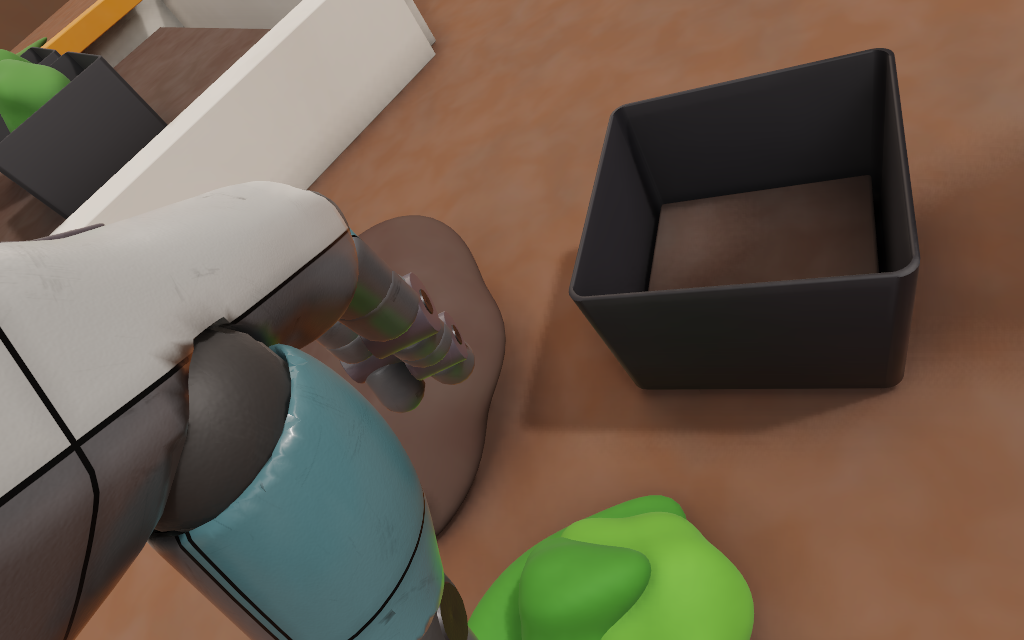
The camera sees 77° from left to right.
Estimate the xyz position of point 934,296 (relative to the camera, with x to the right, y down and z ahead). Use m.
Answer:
(0.226, -0.013, 0.346)

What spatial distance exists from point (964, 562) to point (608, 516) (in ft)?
0.494

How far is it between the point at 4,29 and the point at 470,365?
12.159 feet

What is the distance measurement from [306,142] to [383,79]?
12.0 centimetres

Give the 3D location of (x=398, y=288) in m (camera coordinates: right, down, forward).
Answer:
(-0.033, -0.009, 0.186)

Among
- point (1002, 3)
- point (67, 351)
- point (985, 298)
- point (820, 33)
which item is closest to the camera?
point (67, 351)

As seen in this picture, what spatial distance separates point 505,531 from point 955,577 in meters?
0.216

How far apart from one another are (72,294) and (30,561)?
3.0 centimetres

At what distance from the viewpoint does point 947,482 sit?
0.293m

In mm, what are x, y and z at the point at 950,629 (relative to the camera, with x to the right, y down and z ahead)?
(177, 125, 262)

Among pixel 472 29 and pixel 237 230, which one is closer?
pixel 237 230

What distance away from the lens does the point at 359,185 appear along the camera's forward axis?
682 millimetres

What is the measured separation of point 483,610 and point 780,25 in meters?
0.505

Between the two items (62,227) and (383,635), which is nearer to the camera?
(383,635)

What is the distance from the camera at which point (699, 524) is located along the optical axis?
12.96 inches

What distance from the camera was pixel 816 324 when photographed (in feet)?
0.956

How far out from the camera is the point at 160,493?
80mm

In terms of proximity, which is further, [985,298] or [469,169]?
[469,169]

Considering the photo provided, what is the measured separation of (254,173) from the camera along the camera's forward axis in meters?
0.680

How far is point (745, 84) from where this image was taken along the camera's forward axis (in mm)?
363

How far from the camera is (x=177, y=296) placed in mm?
90

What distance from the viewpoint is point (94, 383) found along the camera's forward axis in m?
0.074

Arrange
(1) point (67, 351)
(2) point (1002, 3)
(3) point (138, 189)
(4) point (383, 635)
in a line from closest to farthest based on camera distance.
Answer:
(1) point (67, 351) → (4) point (383, 635) → (2) point (1002, 3) → (3) point (138, 189)
